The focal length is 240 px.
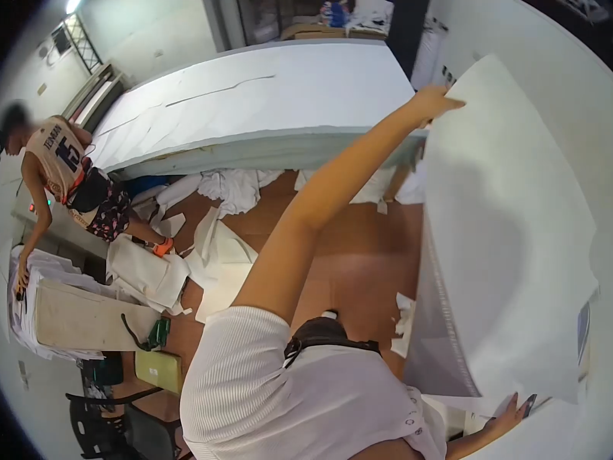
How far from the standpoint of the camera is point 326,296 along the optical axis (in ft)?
4.63

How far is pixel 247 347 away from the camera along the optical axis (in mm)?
163

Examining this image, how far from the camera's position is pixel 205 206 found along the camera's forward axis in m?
1.69

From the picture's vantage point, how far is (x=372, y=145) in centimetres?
29.1

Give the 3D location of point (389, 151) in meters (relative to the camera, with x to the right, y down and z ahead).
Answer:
(0.112, -0.109, 0.295)

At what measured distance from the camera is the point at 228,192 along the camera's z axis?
166.8 cm

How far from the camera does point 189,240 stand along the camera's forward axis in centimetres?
161.6

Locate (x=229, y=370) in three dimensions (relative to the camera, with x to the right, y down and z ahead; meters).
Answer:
(-0.059, 0.101, 0.142)

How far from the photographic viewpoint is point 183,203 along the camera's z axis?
1757 millimetres

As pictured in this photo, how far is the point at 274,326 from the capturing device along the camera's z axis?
191 millimetres

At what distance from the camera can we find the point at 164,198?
174.1cm

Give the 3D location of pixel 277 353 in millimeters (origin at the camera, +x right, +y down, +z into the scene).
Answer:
(-27, 106, 182)
